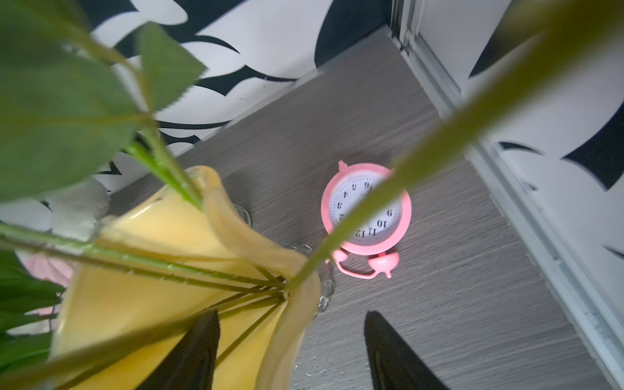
**Question:** Approaching the yellow vase seen at [113, 304] to sweep it over to the pink alarm clock seen at [356, 179]: come at it from the left or right, in camera terms?
**Answer:** left

**Question:** If a divider is placed between the yellow vase seen at [113, 304] and the pink alarm clock seen at [356, 179], on which side of it in the image does the pink alarm clock seen at [356, 179] end up, left or right?
**Answer:** right

**Question:** If y counts upward from the bottom of the image, does max(y of the pink alarm clock seen at [356, 179], y of the yellow vase seen at [113, 304]) equal the y of the pink alarm clock seen at [356, 179]?
**Answer:** yes

